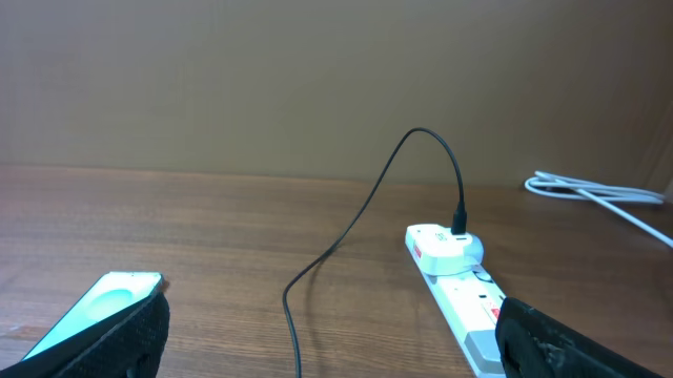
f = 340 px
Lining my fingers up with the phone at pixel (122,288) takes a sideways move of 22.2 cm to the left.
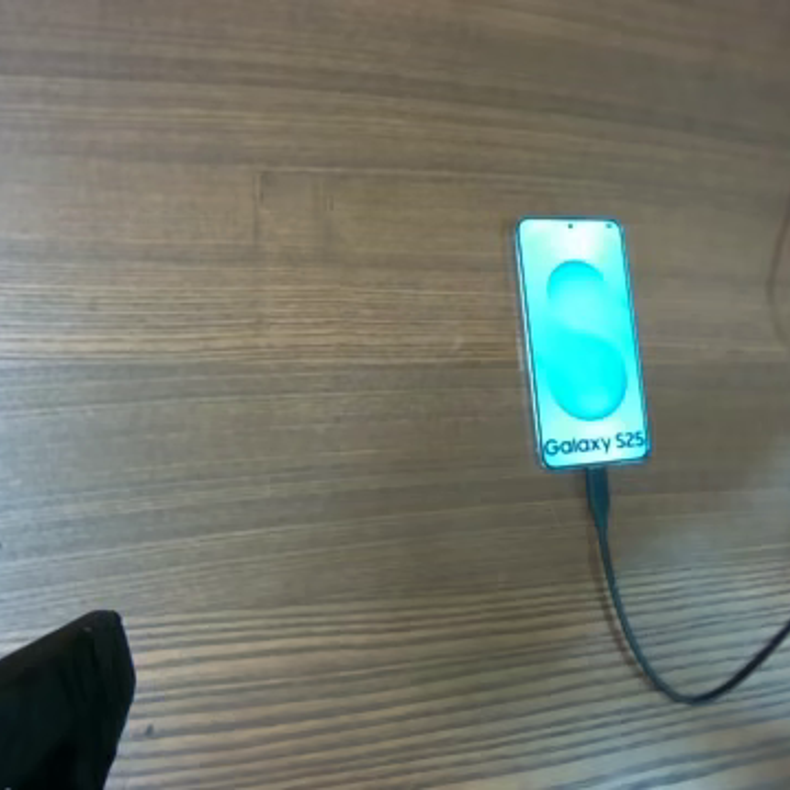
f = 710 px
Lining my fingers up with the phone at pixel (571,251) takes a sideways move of 5.2 cm to the right.
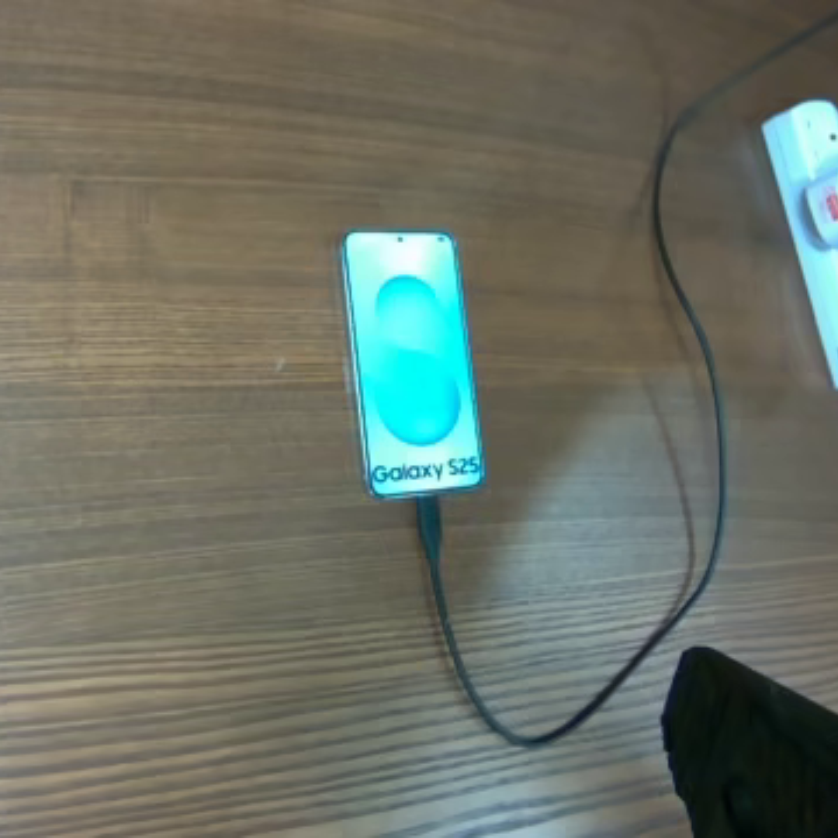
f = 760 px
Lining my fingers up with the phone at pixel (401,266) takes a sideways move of 5.2 cm to the right.
